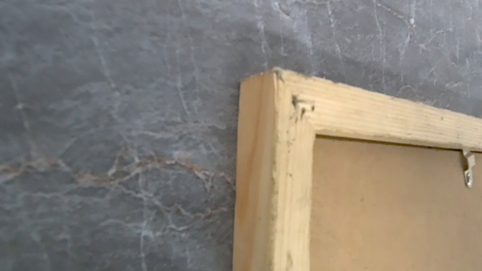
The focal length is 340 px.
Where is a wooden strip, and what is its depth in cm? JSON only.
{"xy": [275, 130], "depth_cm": 9.0}
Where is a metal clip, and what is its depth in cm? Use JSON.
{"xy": [468, 170], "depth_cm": 17.2}
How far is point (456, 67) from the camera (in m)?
0.19
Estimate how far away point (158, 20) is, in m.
0.09
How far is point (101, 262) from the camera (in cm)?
8.3
